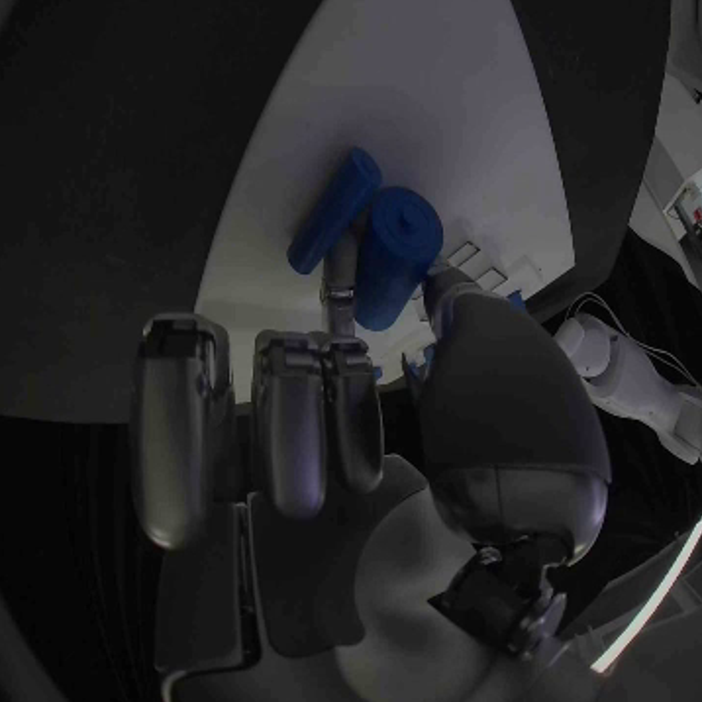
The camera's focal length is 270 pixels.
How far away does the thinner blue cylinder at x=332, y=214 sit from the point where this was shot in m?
0.089 meters.
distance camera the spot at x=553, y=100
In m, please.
0.073 meters.
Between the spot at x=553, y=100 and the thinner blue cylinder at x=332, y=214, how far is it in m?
0.112 meters.
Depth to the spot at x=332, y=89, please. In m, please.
0.064 meters.
